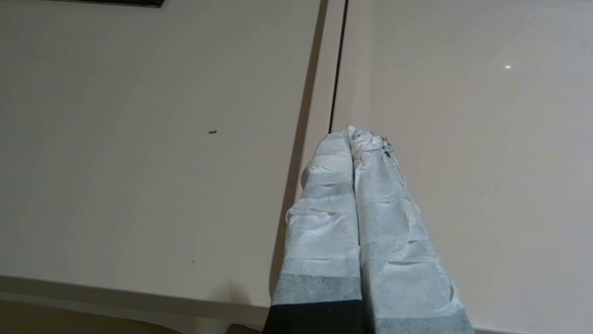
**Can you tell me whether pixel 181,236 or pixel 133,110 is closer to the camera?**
pixel 181,236

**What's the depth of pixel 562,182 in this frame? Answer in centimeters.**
26.3 cm

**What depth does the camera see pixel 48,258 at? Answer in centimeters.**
25.3 cm

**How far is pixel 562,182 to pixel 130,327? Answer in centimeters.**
29.5 cm

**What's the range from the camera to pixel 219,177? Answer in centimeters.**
28.3 cm

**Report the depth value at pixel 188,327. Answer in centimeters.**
24.6 cm

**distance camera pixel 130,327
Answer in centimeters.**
25.6 cm

